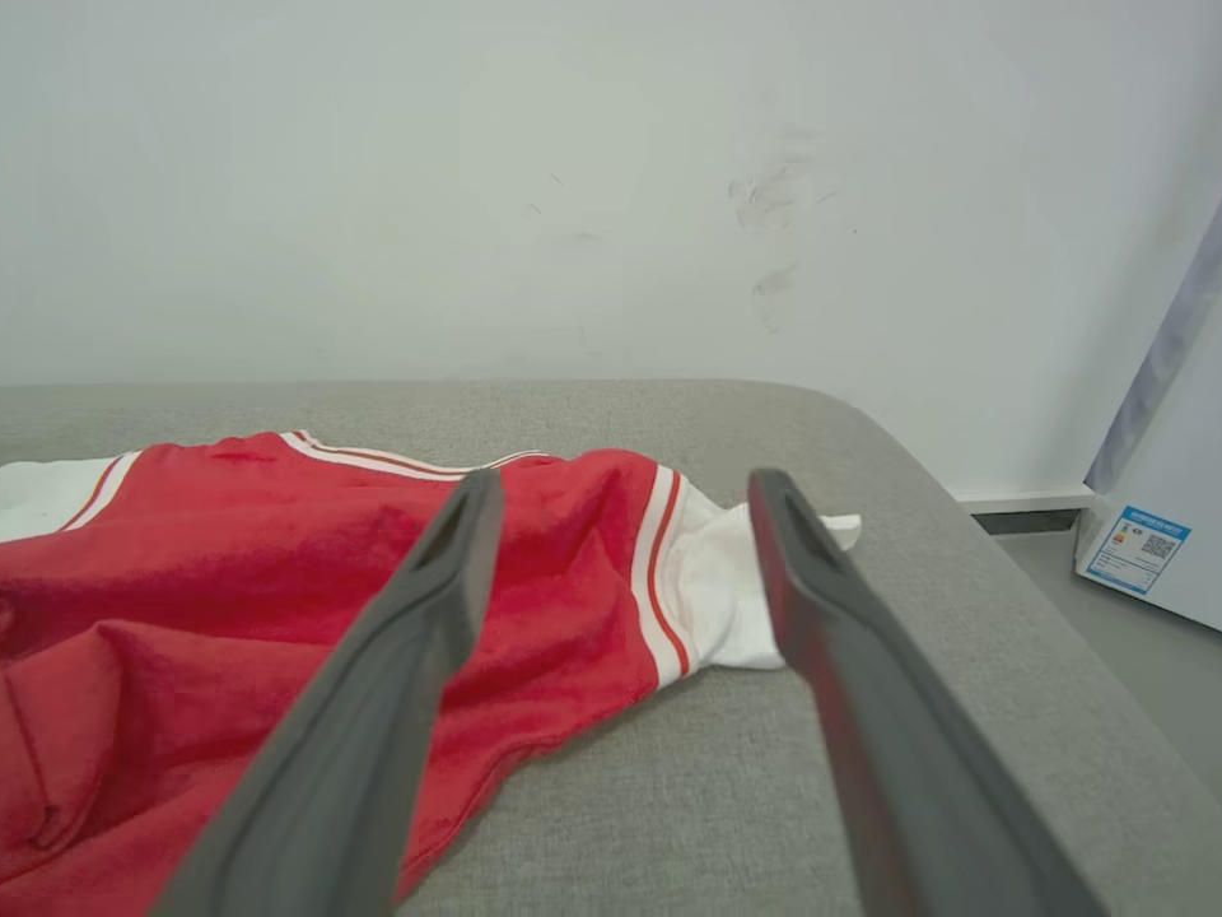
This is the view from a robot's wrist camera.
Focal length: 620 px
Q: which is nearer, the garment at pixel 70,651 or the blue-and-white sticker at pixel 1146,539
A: The garment
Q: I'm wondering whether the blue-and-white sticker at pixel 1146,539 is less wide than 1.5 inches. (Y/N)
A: N
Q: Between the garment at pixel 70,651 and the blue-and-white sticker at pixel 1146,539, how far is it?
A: 0.984 meters
